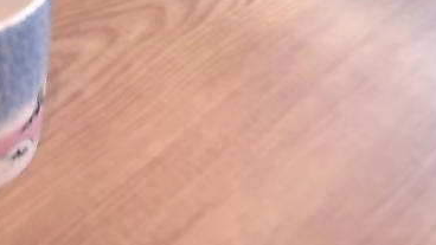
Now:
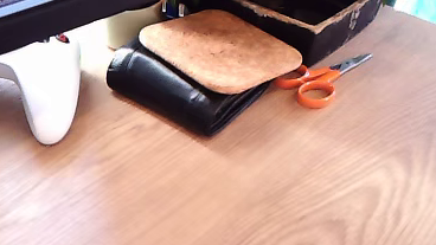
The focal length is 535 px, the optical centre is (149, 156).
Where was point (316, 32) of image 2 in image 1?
out of view
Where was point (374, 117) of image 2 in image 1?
out of view
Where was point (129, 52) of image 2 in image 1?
out of view
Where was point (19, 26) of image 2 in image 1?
out of view
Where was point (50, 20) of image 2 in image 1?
out of view
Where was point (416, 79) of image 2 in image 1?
out of view
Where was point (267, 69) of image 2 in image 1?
out of view
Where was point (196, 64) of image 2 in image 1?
out of view
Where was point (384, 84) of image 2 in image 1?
out of view
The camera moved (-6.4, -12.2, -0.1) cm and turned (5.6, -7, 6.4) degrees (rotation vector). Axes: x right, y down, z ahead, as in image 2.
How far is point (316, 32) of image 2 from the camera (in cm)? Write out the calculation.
In image 1: out of view, so can't triangulate
Estimated depth ~ 43.5 cm
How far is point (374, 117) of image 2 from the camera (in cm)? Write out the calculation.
In image 1: out of view, so can't triangulate
Estimated depth ~ 44.1 cm
